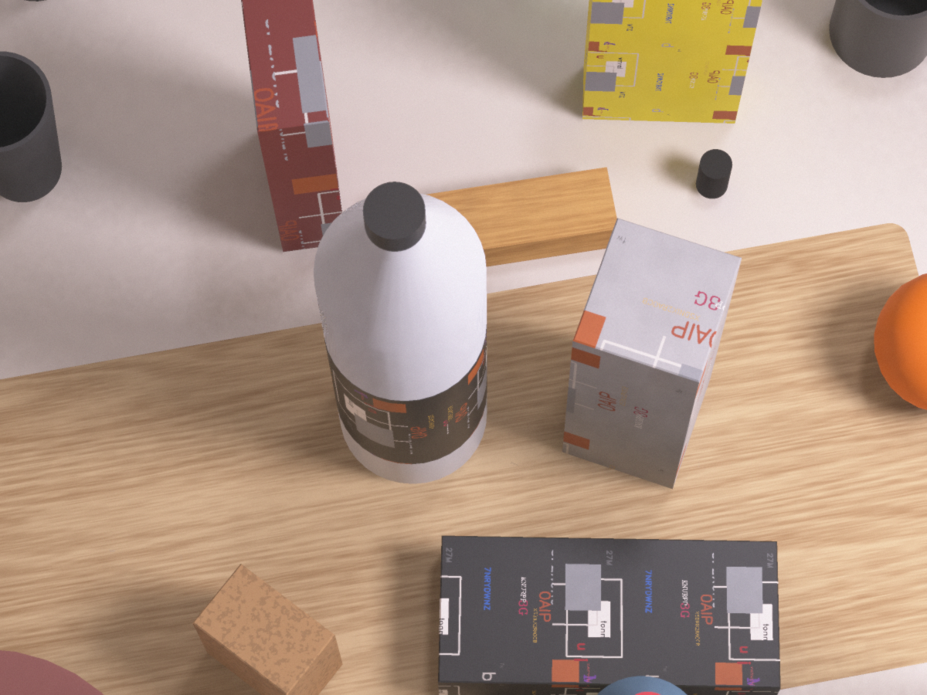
which is nearer, pixel (113, 505) or the bottle @ (405, 332)
Use a full sentence.
For pixel (113, 505) versus the bottle @ (405, 332), closer to the camera is the bottle @ (405, 332).
From the camera, how far is the box @ (293, 118)? [meters] Roughly is fine. Use a full sentence.
Along the camera's viewing axis, the box @ (293, 118) is 1.3 m out.
depth of the cap @ (714, 174)
[meters] Roughly is fine. Use a full sentence.
Measured from the camera, the cap @ (714, 174) is 1.5 m away.
I want to know how far pixel (603, 652) is from the camera. [meters] Roughly is fine. Use a full sentence.
The distance from the camera to pixel (603, 652) is 1.4 m.
What's the camera's distance to pixel (279, 566)? [meters] Roughly is fine. Use a full sentence.
The distance between the lens and pixel (279, 566) is 1.4 m.
